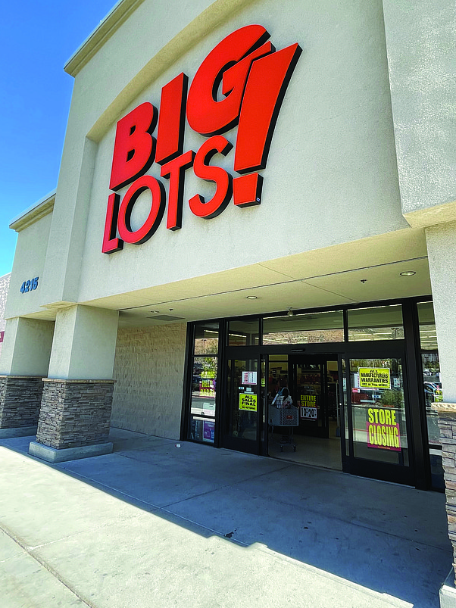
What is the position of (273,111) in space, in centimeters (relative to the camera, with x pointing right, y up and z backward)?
(61, 254, -477)

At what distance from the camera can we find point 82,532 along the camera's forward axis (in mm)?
4558

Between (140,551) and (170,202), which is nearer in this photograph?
(140,551)

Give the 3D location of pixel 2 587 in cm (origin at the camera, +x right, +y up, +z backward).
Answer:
(-204, -258, -346)

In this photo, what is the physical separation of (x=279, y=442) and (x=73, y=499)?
20.0 feet

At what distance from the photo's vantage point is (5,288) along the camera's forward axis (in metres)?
18.0

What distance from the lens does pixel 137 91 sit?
7.95 m

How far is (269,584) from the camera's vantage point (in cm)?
349

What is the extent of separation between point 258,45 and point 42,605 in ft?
23.0

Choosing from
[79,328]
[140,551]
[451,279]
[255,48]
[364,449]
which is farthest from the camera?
[79,328]

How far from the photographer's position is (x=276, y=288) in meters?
6.27

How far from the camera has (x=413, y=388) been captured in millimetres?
6441

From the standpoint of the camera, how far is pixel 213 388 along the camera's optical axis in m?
9.81

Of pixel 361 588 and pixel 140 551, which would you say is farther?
pixel 140 551

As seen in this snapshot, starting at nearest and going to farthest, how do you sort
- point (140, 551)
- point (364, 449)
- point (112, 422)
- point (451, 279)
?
point (451, 279), point (140, 551), point (364, 449), point (112, 422)

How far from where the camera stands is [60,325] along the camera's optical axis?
8.96 meters

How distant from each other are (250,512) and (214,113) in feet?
19.3

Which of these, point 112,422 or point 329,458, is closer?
point 329,458

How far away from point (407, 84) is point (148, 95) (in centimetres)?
595

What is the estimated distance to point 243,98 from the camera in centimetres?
518

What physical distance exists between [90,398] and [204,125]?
641 cm

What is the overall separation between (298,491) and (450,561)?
2530 mm

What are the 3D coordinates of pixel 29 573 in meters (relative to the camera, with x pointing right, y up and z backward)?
(-1.92, -2.61, -3.68)
